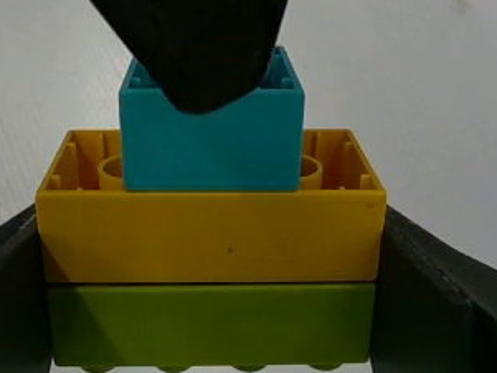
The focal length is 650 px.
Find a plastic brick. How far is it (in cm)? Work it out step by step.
Pixel: (241, 147)
Opposite edges: (121, 119), (301, 119)
Span in pixels = 301 - 121 = 180 px
True span ≈ 3.1 cm
Distance = focal length * true span / span in pixels = 650 * 3.1 / 180 = 11.2 cm
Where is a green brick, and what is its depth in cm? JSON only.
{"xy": [238, 322], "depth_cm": 12.7}
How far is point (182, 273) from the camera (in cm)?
12.2
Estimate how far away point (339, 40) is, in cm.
39.6
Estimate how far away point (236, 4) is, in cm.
7.8
